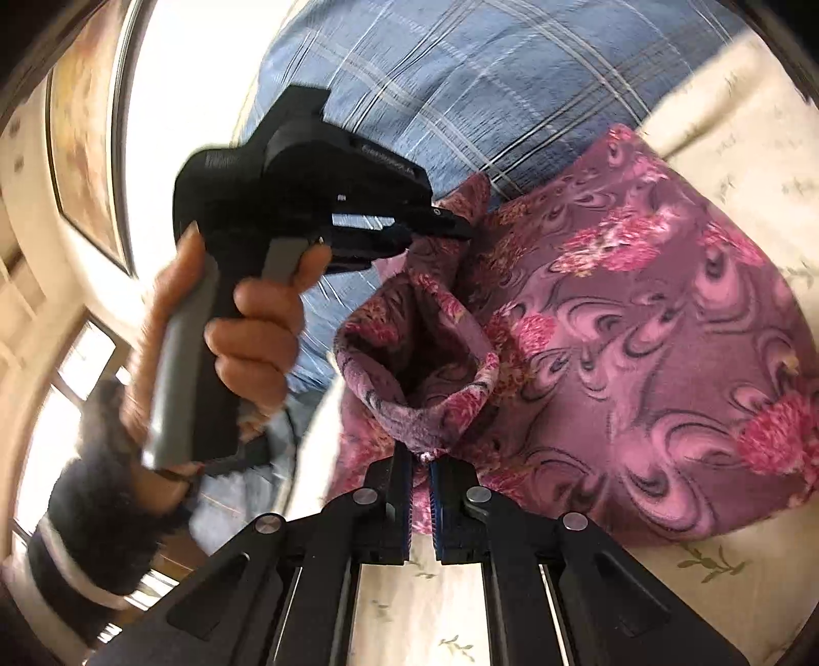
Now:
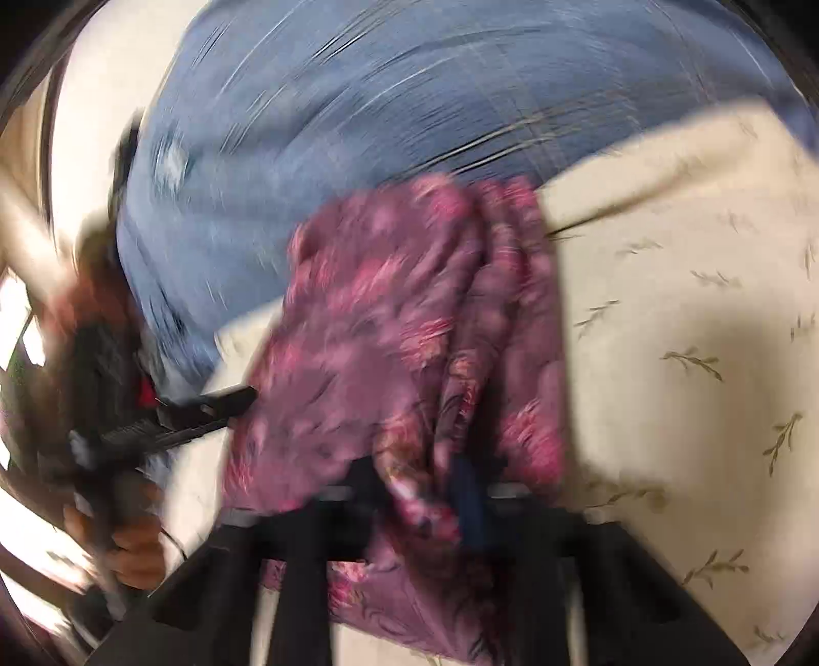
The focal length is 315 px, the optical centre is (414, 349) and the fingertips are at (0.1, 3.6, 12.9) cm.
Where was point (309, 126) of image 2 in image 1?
[420, 113]
